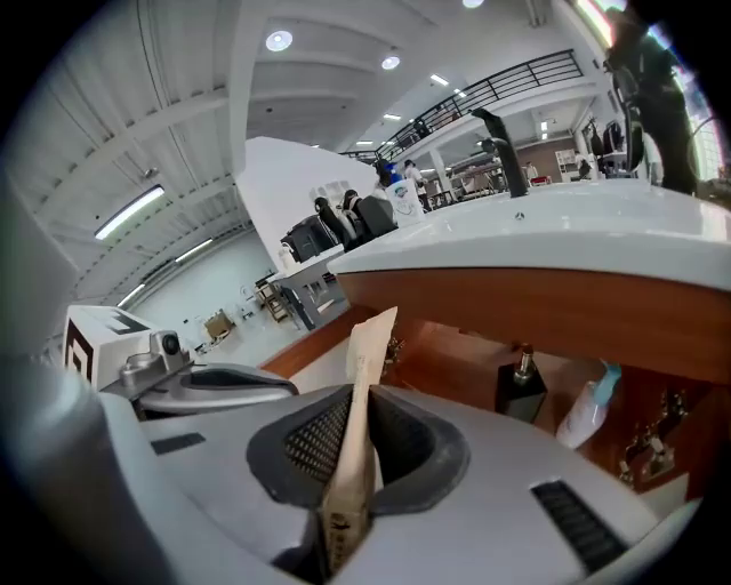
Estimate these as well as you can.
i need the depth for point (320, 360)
0.34 meters
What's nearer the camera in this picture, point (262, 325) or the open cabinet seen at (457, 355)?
the open cabinet seen at (457, 355)
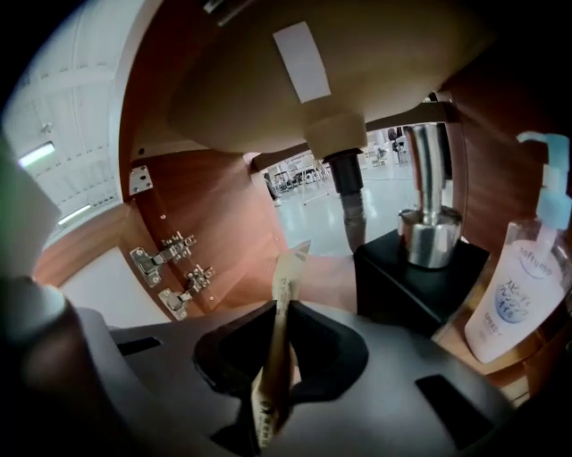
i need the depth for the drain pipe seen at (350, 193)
0.16 meters
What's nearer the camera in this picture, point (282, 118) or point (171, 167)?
point (282, 118)
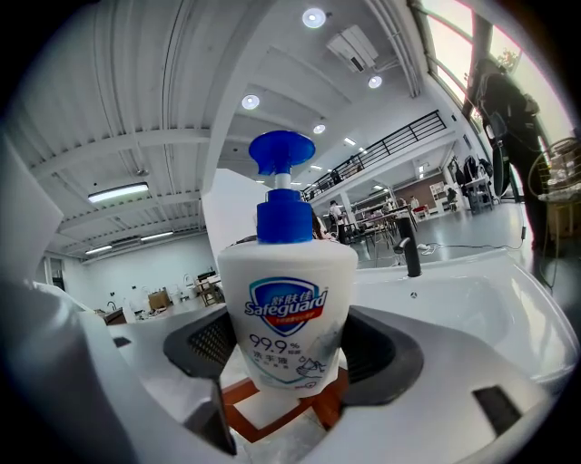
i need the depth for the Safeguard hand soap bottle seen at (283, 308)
0.06 meters
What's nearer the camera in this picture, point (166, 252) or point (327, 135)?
point (166, 252)
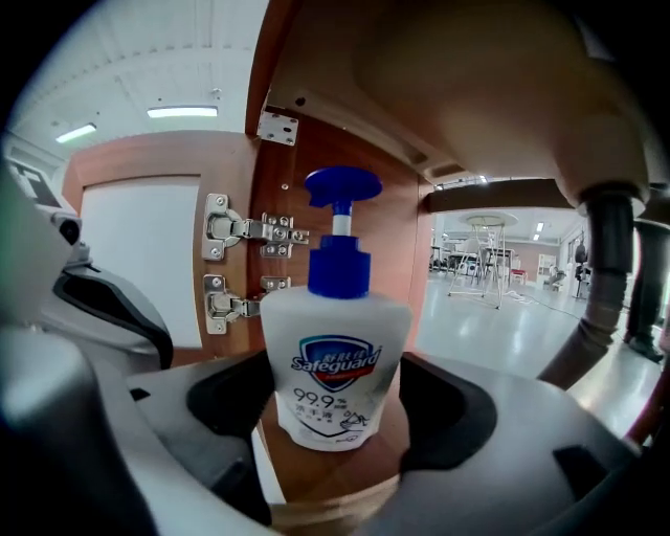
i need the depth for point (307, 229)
0.19 meters
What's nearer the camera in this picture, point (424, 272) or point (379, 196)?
point (379, 196)
